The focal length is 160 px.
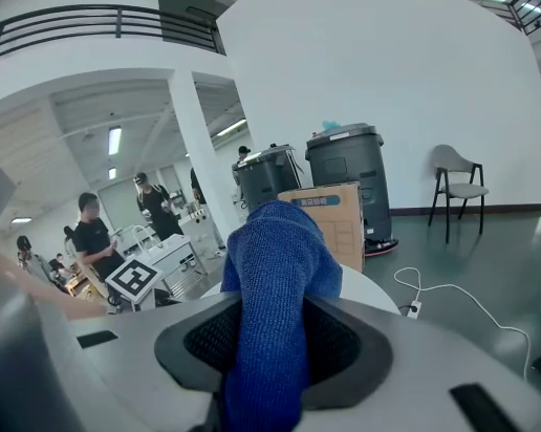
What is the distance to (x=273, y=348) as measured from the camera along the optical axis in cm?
6.9

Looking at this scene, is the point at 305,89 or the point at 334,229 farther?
the point at 305,89

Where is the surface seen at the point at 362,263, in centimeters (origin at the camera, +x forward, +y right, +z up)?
(101.4, 65.5, -34.6)

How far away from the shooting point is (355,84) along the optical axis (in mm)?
1237

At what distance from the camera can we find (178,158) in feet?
16.624

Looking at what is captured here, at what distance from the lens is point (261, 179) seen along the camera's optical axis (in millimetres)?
1506

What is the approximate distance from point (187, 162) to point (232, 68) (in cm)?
426.0

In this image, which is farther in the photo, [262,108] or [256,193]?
[262,108]

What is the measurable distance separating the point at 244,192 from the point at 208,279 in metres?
1.051

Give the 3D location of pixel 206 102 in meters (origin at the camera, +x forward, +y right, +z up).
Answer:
(2.713, -1.351, 2.343)

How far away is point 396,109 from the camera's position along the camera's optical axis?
3.733 ft

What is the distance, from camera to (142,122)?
2292 mm

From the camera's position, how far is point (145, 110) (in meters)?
2.013

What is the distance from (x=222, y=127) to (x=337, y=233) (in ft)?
15.341

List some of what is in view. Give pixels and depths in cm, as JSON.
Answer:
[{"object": "blue cloth", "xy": [275, 276], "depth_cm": 9.0}]

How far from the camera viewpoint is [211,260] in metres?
2.135

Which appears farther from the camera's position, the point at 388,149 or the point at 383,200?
the point at 388,149

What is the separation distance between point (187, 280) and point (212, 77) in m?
2.670
